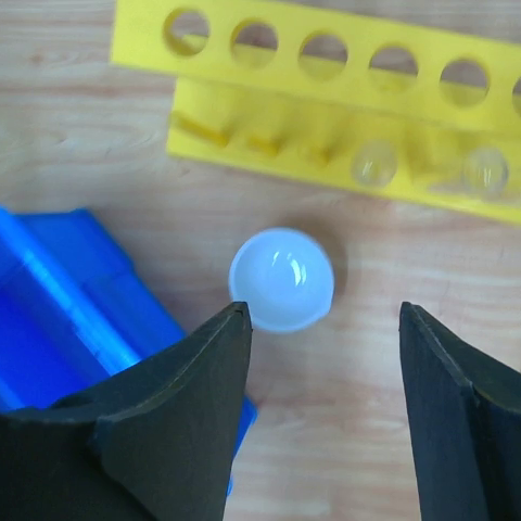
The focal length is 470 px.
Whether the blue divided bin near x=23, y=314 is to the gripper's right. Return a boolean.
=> false
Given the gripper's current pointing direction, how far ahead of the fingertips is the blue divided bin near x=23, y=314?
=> 9.3 cm
